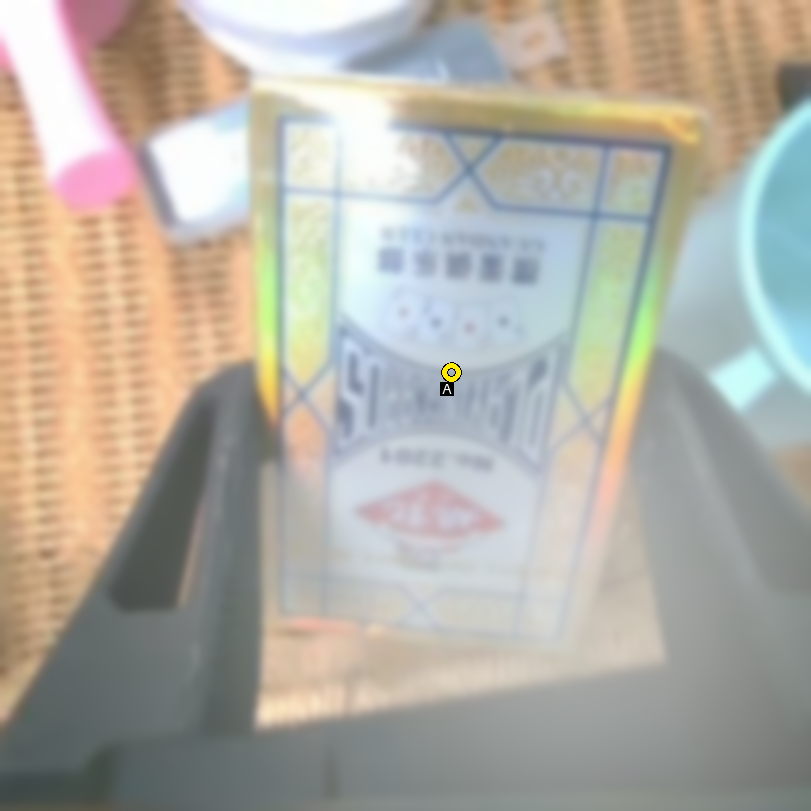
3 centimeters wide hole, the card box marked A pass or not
No

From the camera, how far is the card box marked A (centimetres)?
10.6

